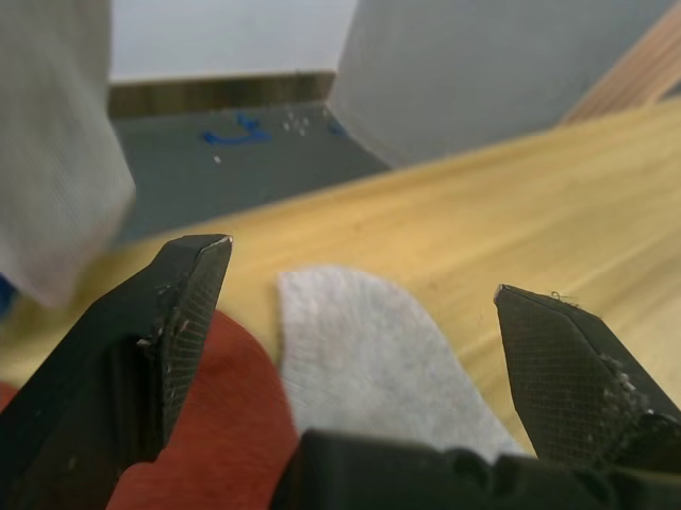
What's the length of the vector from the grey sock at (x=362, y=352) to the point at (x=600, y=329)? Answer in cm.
Estimated: 13.8 centimeters.
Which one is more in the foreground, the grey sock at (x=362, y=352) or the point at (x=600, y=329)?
It's the point at (x=600, y=329).
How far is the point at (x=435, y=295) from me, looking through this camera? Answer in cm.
Approximately 23.5 centimeters.
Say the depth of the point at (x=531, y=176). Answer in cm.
31.1 centimeters, roughly.
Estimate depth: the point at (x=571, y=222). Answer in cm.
About 28.9 centimeters from the camera.
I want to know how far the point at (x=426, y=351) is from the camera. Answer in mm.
210 millimeters from the camera.
